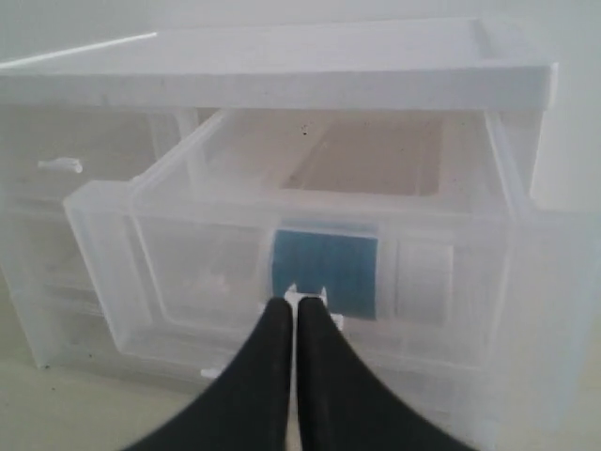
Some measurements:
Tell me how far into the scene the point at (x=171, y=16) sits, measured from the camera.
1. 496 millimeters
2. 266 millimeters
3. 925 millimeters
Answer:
1.
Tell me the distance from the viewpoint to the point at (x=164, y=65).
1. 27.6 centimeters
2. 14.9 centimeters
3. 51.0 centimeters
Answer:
1.
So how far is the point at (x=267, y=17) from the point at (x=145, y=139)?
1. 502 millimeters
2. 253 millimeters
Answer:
2.
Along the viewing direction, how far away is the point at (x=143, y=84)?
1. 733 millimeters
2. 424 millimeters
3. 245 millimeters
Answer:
3.
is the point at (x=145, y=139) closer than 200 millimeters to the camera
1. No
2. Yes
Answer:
1.
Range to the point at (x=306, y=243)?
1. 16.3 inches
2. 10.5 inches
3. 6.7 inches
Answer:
3.
